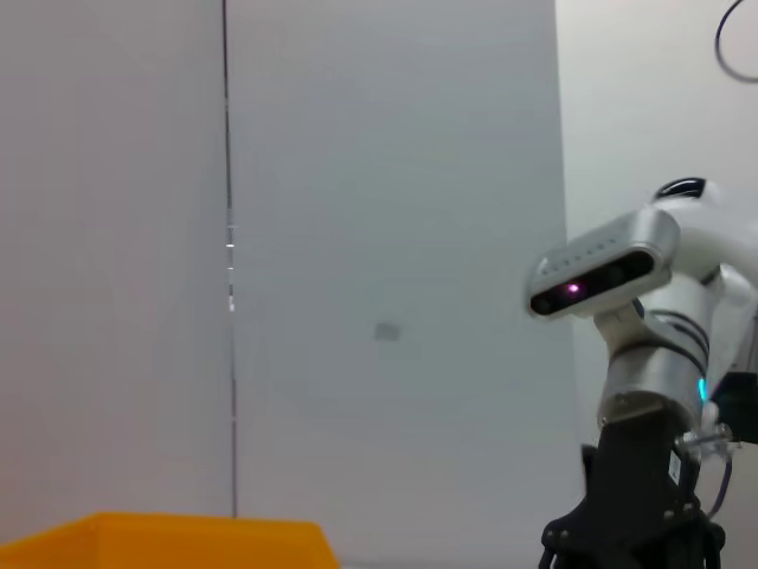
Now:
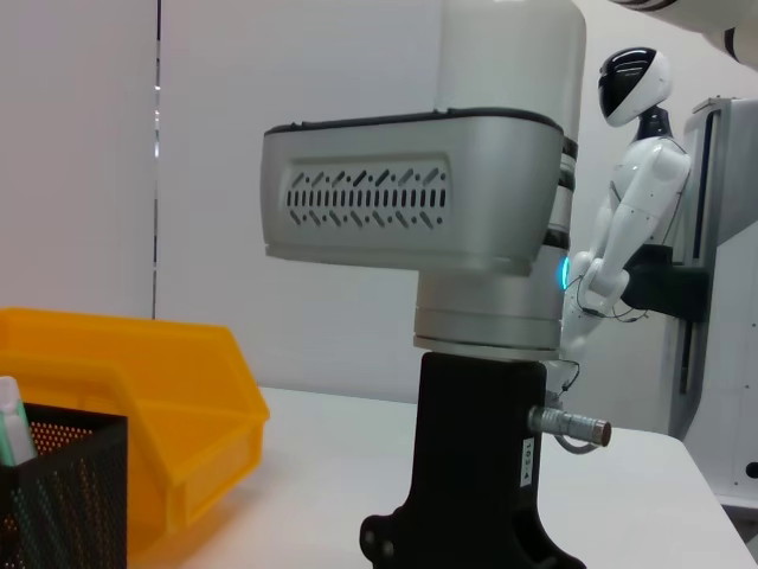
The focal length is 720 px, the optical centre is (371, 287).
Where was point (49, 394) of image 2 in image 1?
out of view
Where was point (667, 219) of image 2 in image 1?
[747, 346]
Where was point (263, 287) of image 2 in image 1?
[340, 459]
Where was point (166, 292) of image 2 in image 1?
[244, 469]
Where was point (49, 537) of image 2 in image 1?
out of view
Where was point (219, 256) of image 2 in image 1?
[295, 430]
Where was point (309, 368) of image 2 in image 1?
[393, 543]
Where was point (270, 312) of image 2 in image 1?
[349, 485]
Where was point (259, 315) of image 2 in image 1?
[338, 489]
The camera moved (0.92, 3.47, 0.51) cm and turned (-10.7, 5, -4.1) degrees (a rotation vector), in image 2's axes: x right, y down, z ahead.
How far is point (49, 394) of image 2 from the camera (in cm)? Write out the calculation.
Same point in image 1: out of view, so can't triangulate
Depth by eye ≈ 40.0 cm
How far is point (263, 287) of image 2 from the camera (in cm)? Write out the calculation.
Same point in image 1: (340, 459)
Lens distortion: small
With the camera's turn undone = (340, 459) rotated by (10.7, -5, 4.1) degrees = (271, 317)
Parallax in y = 317 − 287 = 30 px
Pixels from centre = 317 − 287 = 30 px
Depth = (focal length × move down − pixels from centre × move ahead) ÷ parallax = (720 × 3.47 − 30 × 0.51) ÷ 30 = (2498.4 − 15.3) ÷ 30 = 2483.1 ÷ 30 = 82.8 cm
